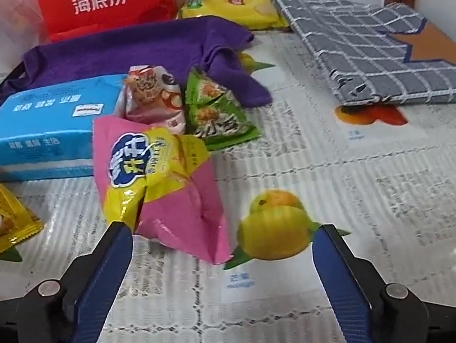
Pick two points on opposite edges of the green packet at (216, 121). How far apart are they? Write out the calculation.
Actual size ≈ 7.0 cm
Endpoints: (187, 81), (233, 145)
Size in pixels = √((233 − 187)² + (145 − 81)²) = 79 px
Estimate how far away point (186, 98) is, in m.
0.243
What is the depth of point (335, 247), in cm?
9.0
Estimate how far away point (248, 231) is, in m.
0.205
